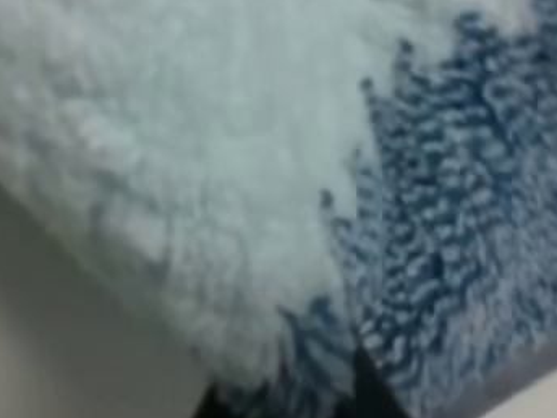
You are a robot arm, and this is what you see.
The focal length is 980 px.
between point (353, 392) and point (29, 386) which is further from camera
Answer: Point (29, 386)
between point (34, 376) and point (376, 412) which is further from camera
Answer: Point (34, 376)
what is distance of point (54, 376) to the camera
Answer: About 0.145m
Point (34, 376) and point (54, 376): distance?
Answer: About 0.003m
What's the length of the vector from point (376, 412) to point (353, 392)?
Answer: About 0.004m
